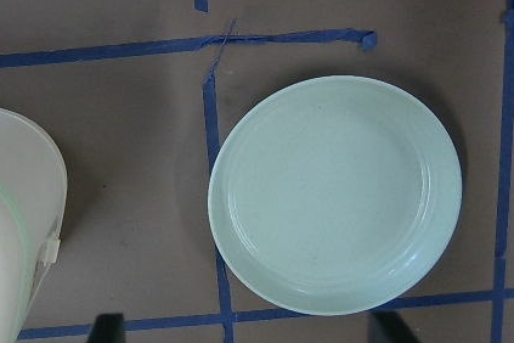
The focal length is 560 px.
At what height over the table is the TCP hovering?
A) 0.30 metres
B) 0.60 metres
A) 0.30 metres
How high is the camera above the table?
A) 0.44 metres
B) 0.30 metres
A) 0.44 metres
